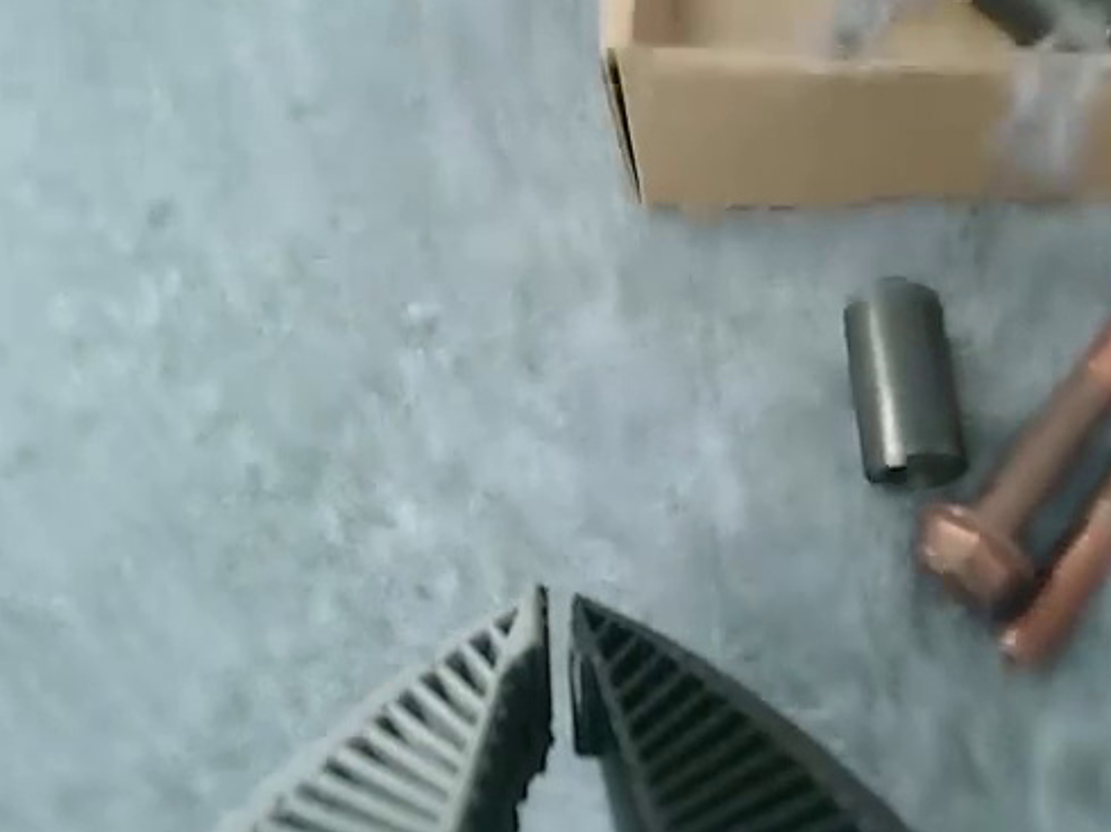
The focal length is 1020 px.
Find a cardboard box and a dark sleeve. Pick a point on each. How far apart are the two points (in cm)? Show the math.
Cardboard box: pixel (946, 125), depth ≈ 18.8 cm
Dark sleeve: pixel (903, 381), depth ≈ 17.4 cm
Offset in the image plane ≈ 4.9 cm
Depth offset = 18.8 − 17.4 = 1.4 cm
Distance = √(offset in the image plane² + depth offset²) = √(4.9² + 1.4²) = 5.1 cm
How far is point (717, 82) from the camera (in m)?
0.182
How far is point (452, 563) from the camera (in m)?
0.185
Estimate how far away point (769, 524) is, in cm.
17.8
